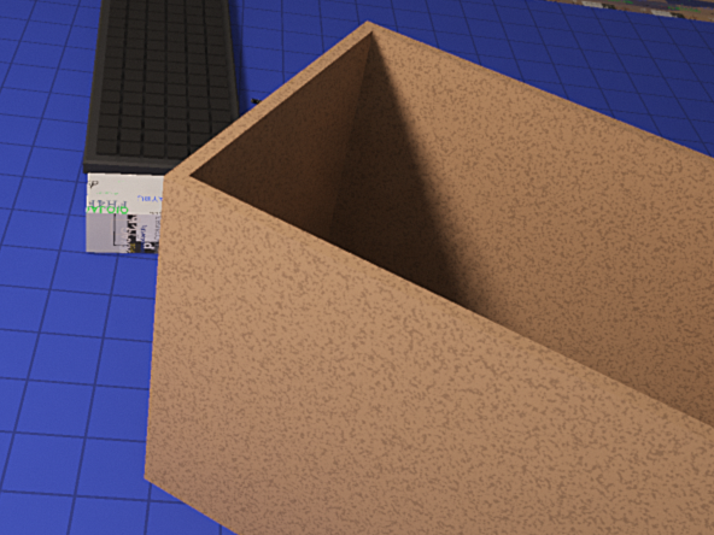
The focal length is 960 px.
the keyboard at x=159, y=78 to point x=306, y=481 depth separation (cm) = 37.1
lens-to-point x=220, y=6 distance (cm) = 97.5
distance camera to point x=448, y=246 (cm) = 60.7
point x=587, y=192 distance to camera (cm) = 54.3
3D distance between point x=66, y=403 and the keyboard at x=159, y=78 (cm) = 36.9
